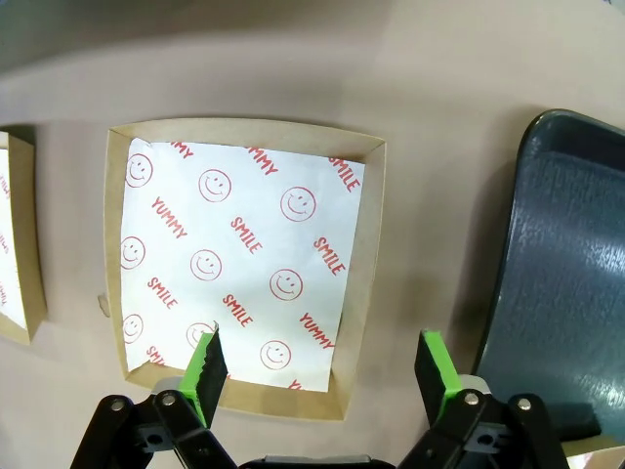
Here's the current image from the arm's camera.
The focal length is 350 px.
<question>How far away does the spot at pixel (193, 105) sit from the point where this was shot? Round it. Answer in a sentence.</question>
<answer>Its depth is about 7 inches.</answer>
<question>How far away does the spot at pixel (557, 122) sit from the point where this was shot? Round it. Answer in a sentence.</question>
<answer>Its depth is about 5 inches.</answer>
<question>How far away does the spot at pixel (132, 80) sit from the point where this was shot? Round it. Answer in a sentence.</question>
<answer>Its depth is about 7 inches.</answer>
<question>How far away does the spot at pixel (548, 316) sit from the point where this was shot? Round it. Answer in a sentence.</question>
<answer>Its depth is about 7 inches.</answer>
